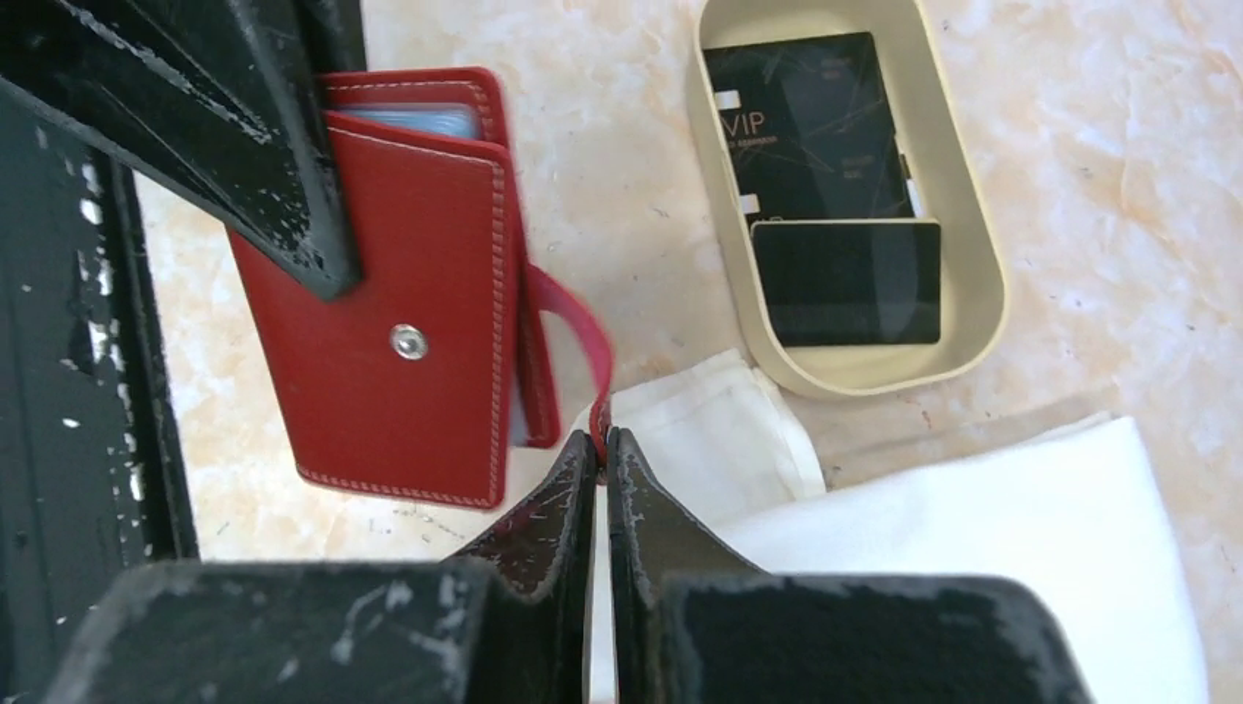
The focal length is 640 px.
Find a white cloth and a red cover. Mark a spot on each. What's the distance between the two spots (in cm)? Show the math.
White cloth: pixel (1038, 512), depth ≈ 24.8 cm
Red cover: pixel (395, 418), depth ≈ 16.1 cm
Offset across the image ≈ 22.7 cm
Depth offset = 24.8 - 16.1 = 8.7 cm
Total distance = √(offset across the image² + depth offset²) = √(22.7² + 8.7²) = 24.3 cm
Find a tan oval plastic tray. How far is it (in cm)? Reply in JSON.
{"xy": [847, 370], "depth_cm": 28.1}
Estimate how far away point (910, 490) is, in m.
0.24
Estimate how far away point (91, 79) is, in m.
0.13
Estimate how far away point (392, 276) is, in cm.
14.3
